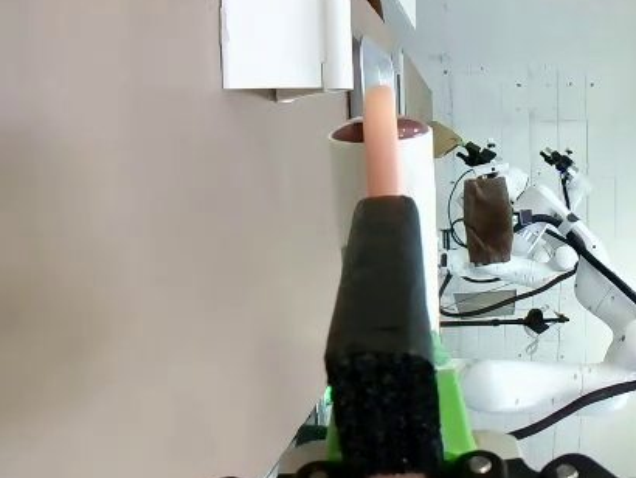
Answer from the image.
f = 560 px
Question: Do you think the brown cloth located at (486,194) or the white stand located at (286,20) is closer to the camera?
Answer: the white stand

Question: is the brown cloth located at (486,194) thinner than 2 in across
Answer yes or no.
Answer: no

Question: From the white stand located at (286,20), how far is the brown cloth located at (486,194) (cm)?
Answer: 60.6 cm

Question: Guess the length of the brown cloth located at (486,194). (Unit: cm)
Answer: 15.1 cm

